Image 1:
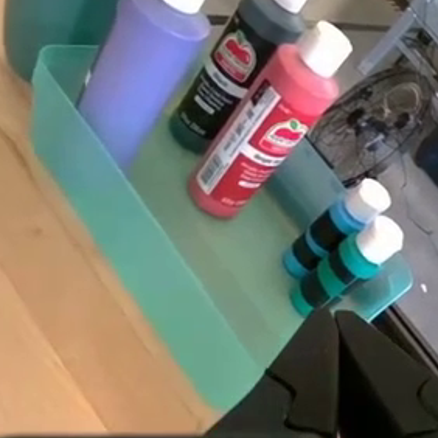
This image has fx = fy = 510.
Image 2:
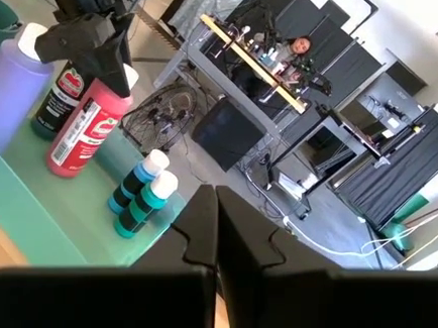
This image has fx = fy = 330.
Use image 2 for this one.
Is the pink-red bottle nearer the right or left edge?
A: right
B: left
B
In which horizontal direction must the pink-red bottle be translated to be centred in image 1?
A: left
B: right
A
